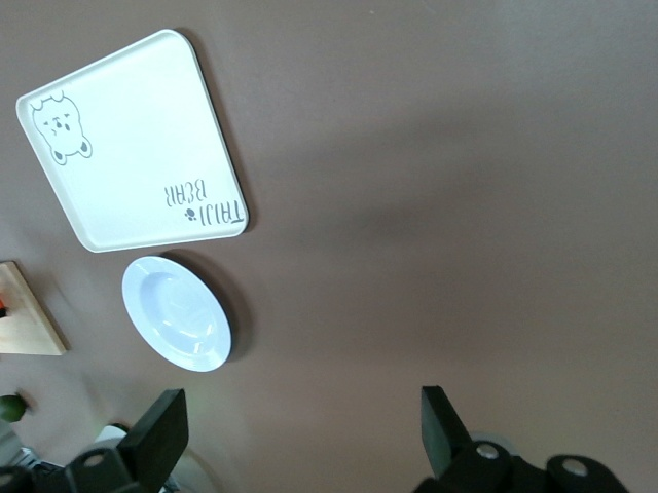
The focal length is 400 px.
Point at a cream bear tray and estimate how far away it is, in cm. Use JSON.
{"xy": [124, 144], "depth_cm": 57.5}
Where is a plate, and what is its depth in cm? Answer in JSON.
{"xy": [176, 313], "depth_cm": 67.7}
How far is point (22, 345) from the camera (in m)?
0.979
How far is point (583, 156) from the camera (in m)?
0.359
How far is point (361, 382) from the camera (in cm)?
58.5
